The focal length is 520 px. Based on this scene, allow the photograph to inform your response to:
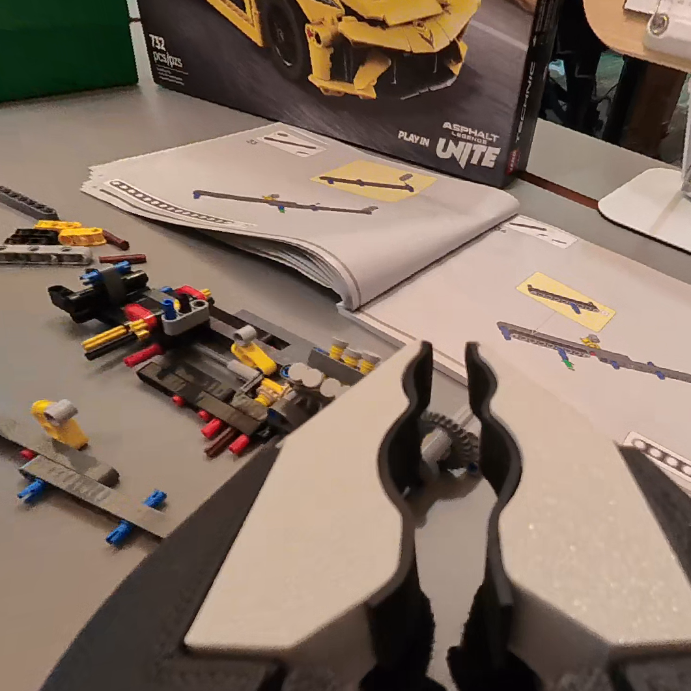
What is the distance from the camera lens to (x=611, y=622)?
57 millimetres

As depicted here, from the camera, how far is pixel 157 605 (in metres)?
0.072

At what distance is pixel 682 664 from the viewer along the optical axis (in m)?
0.051

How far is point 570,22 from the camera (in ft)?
5.882

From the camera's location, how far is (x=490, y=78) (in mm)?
414

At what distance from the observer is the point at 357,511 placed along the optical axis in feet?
0.265

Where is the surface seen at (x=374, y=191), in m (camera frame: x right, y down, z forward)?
(0.029, -0.116, 0.428)

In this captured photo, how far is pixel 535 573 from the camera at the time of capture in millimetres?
65

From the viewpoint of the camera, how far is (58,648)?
0.576 feet

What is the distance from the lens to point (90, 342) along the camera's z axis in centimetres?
27.8

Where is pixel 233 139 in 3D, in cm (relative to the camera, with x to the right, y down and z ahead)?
(-8.8, -17.5, 51.3)
